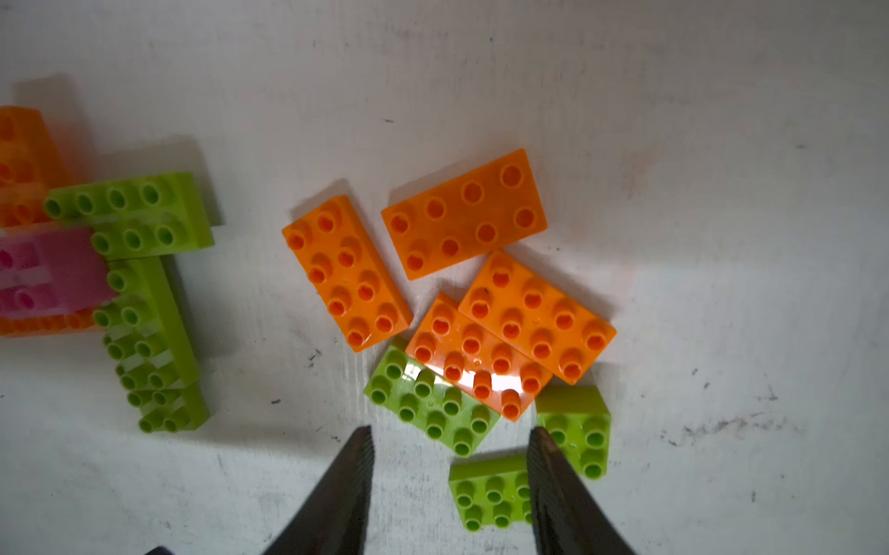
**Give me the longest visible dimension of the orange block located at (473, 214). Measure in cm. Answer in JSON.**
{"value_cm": 6.4}

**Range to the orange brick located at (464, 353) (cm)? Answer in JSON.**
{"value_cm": 14.9}

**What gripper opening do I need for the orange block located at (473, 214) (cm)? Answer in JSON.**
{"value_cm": 3.1}

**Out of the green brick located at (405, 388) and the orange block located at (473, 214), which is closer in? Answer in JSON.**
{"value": "orange block"}

